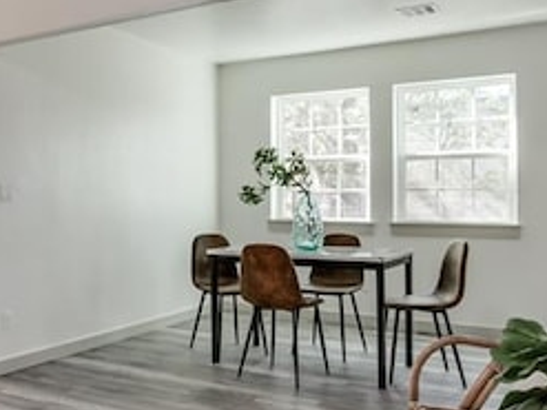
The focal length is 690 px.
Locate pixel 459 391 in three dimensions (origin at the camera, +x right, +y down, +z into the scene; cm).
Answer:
(104, 108, 442)

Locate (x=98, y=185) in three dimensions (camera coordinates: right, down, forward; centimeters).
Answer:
(-138, -16, 531)

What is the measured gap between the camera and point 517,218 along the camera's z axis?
5964 millimetres

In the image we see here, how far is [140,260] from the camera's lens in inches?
229

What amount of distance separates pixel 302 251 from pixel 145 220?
162 centimetres

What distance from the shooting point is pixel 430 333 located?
19.7 feet

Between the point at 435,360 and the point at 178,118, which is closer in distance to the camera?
the point at 435,360

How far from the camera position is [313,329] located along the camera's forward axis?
6.09 metres

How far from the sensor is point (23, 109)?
14.9 ft

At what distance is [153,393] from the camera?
13.5ft

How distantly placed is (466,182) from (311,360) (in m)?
2.08

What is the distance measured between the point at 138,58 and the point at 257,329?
245 centimetres

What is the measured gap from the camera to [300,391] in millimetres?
4297

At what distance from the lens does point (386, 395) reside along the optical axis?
4.30m

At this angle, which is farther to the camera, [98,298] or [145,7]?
[98,298]

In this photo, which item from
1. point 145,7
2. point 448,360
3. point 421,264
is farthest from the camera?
point 421,264

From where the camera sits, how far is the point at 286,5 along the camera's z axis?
4.82m

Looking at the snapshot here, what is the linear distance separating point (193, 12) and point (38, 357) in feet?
8.72

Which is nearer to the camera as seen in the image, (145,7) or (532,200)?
(145,7)

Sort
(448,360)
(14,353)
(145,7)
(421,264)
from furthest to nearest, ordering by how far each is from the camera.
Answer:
(421,264) > (448,360) > (14,353) > (145,7)

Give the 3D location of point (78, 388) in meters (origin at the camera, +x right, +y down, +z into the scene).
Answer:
(-1.19, 1.12, 4.12)

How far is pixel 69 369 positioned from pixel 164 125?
96.7 inches

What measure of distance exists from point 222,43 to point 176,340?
2.55 m
